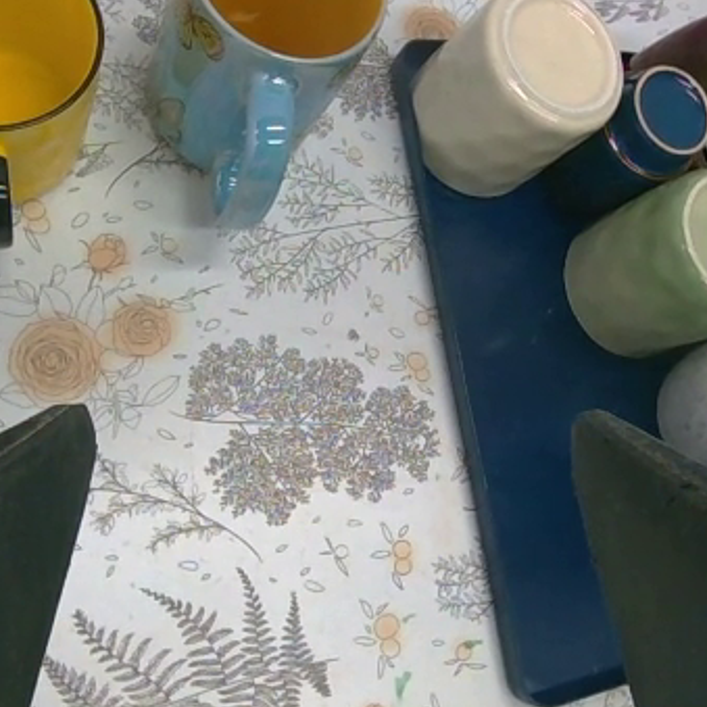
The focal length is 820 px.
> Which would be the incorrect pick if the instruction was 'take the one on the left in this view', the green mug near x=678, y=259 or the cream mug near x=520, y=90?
the green mug
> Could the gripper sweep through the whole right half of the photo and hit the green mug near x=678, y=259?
yes
